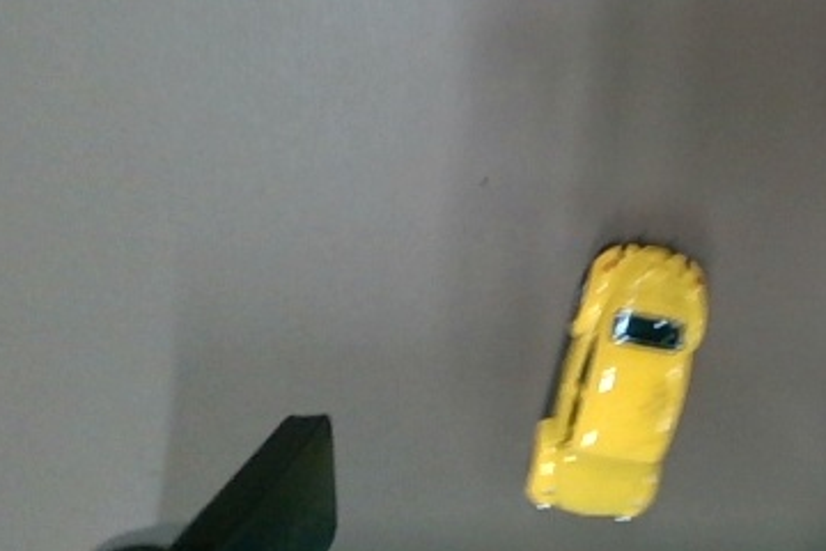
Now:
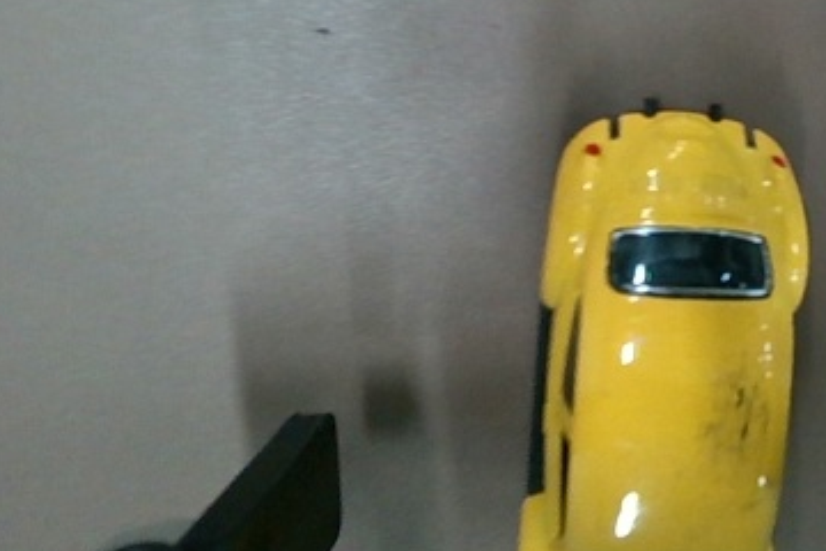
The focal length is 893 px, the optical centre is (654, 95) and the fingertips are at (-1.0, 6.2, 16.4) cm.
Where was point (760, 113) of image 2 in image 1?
[695, 247]
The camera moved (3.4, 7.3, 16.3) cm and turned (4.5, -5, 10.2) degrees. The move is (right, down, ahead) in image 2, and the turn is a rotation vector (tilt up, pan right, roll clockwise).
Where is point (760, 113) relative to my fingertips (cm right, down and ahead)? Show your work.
Match in image 1: (695, 247)
Lens distortion: small
With the camera's turn undone = (695, 247) rotated by (-4.5, 5, -10.2) degrees = (808, 305)
Parallax in y = 305 - 113 = 192 px
Pixels from centre = 305 - 95 = 210 px
Depth = (focal length * move down - pixels from centre * move ahead) / parallax = (893 * 7.3 - 210 * 16.3) / 192 = (6518.9 - 3423) / 192 = 3095.9 / 192 = 16.1 cm
Right of the camera = (x - centre x) * depth / focal length = (760 - 654) * 16.1 / 893 = 1.9 cm
Down from the camera = (y - centre y) * depth / focal length = (113 - 95) * 16.1 / 893 = 0.3 cm
From the fingertips = (right, down, depth) - fingertips = (1.9, 0.3, 16.1) - (-1.0, 6.2, 16.4) = (2.9, -5.9, -0.3) cm
Between the fingers? no
